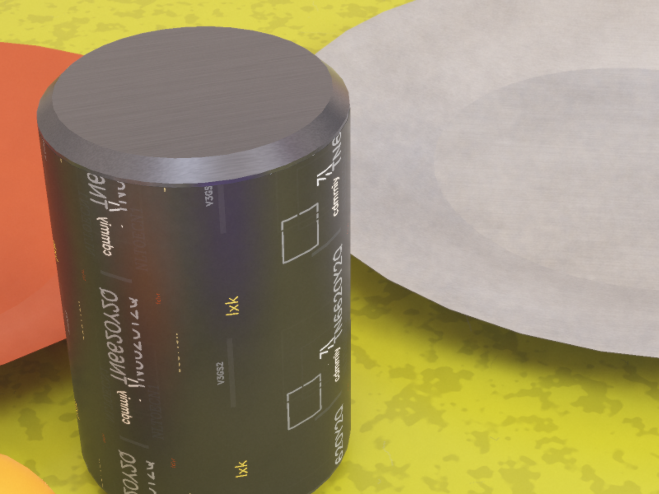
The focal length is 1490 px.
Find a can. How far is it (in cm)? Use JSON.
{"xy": [203, 259], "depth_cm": 33.5}
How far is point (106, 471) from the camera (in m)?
0.385
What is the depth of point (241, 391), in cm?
35.8
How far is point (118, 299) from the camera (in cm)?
34.6
